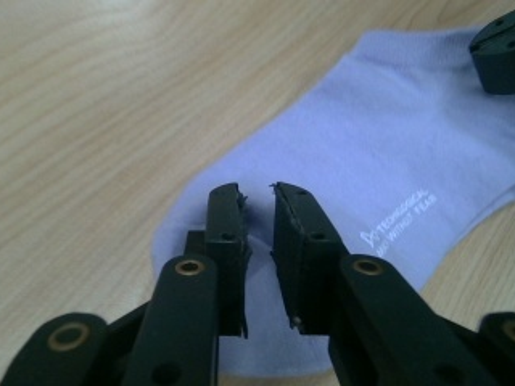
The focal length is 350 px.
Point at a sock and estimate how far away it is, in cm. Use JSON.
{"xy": [395, 153], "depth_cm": 14.6}
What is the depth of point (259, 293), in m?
0.10
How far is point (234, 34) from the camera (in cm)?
17.5
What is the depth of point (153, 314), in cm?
5.8
